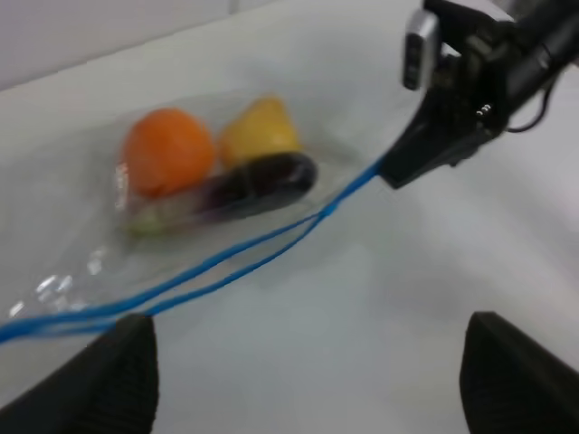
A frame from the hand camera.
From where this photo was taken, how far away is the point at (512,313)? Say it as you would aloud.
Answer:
Forty-nine centimetres.
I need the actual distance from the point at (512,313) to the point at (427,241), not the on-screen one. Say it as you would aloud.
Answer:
Ten centimetres.
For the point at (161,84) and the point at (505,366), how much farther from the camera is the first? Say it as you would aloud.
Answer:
Forty-nine centimetres.
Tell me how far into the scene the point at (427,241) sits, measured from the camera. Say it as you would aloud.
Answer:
Fifty-two centimetres.
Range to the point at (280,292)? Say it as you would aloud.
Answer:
Forty-seven centimetres.
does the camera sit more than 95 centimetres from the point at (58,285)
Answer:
No.
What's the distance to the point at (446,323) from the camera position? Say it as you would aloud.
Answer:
Forty-eight centimetres.
